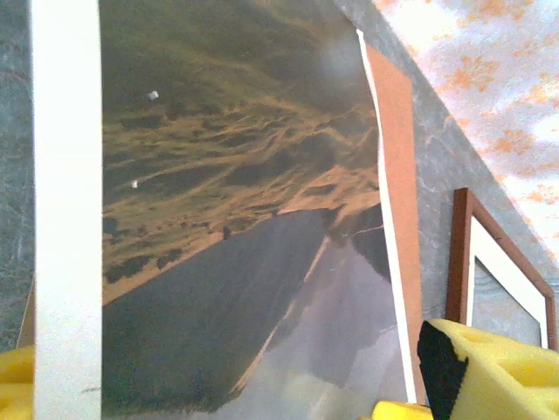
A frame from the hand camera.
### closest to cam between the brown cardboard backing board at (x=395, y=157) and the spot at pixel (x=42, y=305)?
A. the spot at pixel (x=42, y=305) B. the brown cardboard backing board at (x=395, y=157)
A.

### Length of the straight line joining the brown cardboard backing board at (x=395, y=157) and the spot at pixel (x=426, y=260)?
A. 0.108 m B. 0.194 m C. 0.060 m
A.

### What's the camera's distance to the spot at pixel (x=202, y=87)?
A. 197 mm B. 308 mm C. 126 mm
A.

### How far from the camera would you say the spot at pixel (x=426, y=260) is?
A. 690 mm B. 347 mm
B.

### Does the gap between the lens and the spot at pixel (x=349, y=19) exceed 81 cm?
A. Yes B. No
B.

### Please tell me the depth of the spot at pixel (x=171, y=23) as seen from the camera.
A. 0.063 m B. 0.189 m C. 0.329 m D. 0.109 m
B.

